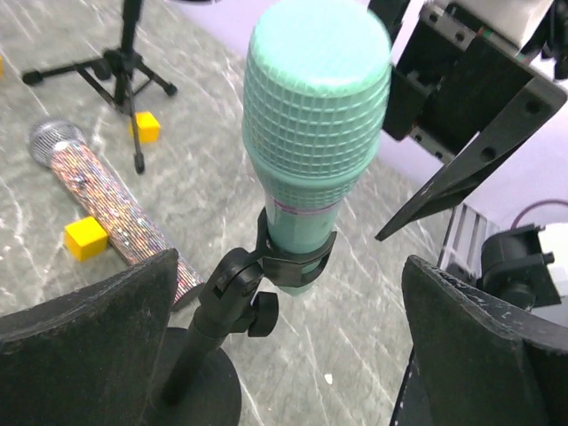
The Euclidean distance from the surface at (538, 89) to the surface at (223, 224) measures 330 millimetres.
The camera's distance to the surface at (351, 314) is greater than its distance to the surface at (375, 50) by 337 millimetres.
The real-world distance between the surface at (109, 25) and the surface at (122, 153) is approximately 294 millimetres.
The surface at (223, 224) has a depth from the camera of 442 millimetres.
The estimated depth of the surface at (224, 105) from the camera is 601 millimetres.
The surface at (538, 89) has a depth from the camera of 195 millimetres.
In this photo, of the surface at (109, 25) and the surface at (122, 153), the one closer to the camera is the surface at (122, 153).
